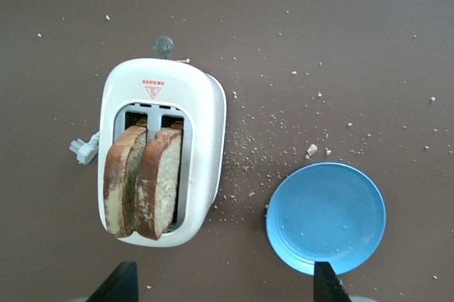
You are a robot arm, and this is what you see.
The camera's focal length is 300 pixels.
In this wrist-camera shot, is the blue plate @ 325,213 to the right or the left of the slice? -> right
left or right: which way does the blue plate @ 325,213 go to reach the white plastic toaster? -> left
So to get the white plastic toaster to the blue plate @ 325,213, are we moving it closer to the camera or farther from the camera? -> farther
